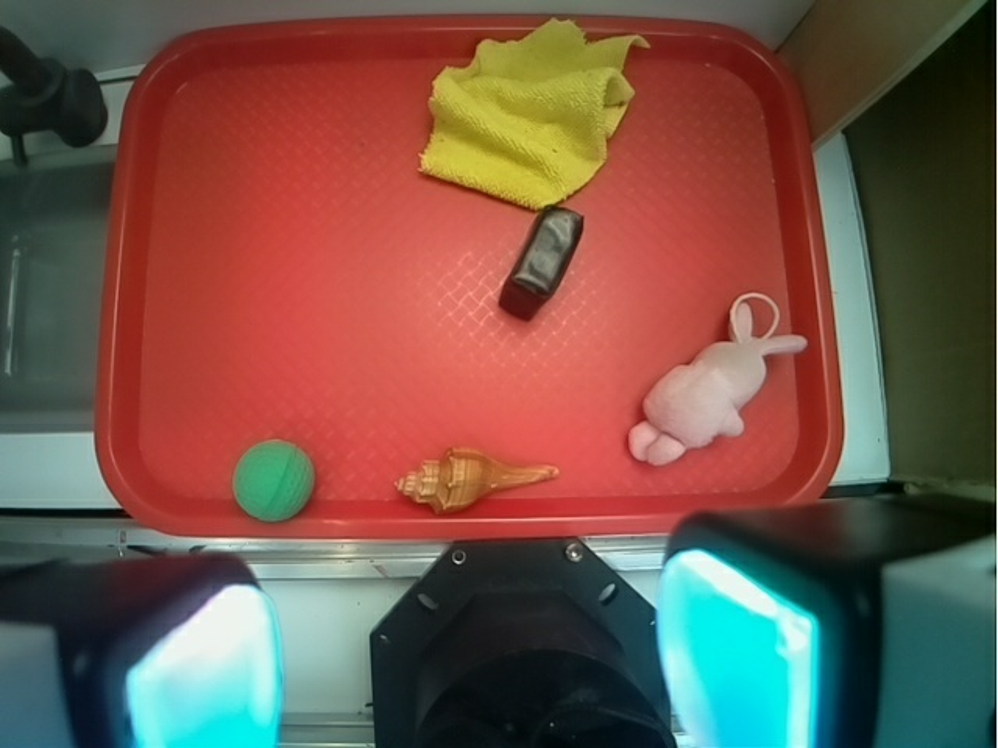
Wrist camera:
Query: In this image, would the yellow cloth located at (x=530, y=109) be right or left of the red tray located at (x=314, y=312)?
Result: Right
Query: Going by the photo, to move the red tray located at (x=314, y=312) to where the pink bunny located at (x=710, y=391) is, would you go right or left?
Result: Right
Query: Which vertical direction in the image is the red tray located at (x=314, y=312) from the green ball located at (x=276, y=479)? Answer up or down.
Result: Up
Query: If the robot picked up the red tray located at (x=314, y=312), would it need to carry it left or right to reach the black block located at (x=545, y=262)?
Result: Right
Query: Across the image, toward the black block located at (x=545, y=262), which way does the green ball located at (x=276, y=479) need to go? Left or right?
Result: Right
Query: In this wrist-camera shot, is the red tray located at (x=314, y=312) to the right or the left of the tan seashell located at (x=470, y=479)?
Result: Left
